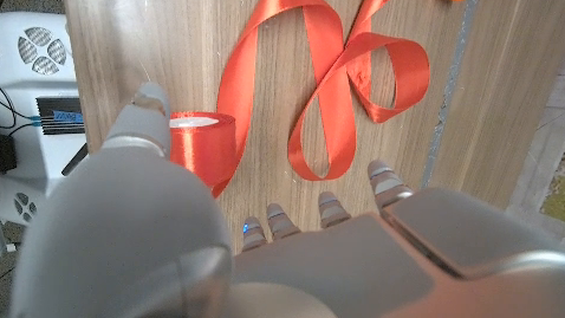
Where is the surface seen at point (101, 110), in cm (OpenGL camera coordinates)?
(-16.3, 4.0, -21.6)

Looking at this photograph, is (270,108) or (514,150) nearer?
(270,108)

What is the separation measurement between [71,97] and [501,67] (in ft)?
2.937

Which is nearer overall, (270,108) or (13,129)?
(270,108)

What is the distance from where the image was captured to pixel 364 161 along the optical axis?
15.24 inches

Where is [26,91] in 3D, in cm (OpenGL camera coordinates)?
(-64.8, 15.9, -58.3)

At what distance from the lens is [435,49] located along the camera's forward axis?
0.390 meters

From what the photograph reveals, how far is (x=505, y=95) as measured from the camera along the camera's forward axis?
0.492m

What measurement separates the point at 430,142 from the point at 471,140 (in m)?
0.093

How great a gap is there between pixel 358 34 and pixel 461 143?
0.275 m

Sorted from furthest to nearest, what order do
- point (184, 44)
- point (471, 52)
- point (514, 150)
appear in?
point (514, 150), point (471, 52), point (184, 44)

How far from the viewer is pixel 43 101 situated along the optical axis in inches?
23.58

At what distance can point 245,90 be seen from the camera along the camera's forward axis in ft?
0.900

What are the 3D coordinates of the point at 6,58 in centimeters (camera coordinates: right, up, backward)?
(-66.3, 22.4, -54.9)

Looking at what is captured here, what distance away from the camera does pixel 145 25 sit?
0.218 metres

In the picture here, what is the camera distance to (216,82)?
0.261 metres

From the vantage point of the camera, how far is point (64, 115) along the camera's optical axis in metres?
0.624

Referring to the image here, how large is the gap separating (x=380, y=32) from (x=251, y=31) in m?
0.169

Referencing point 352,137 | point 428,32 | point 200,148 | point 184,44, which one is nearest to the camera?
point 200,148

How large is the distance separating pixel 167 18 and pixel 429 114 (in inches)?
14.57

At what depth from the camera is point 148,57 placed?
22.5 cm

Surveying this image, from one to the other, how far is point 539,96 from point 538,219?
8.23 inches

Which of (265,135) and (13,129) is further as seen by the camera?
(13,129)
